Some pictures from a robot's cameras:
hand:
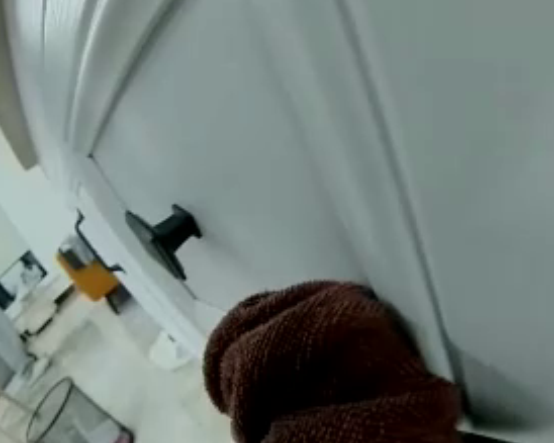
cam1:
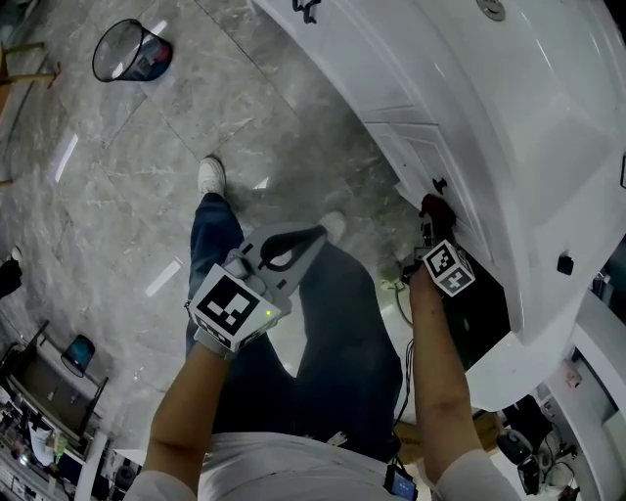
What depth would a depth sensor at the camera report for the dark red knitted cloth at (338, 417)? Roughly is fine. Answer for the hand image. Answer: From where the picture was taken, the dark red knitted cloth at (338, 417) is about 5 cm away.
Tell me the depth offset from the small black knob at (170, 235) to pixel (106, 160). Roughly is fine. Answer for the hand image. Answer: Pixel (106, 160) is farther from the camera than the small black knob at (170, 235) by 4 cm.
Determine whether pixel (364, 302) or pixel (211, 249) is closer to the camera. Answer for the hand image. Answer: In the depth comparison of pixel (364, 302) and pixel (211, 249), the closer one is pixel (364, 302).
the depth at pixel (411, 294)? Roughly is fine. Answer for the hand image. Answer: The z-distance from the camera to pixel (411, 294) is 6 cm.
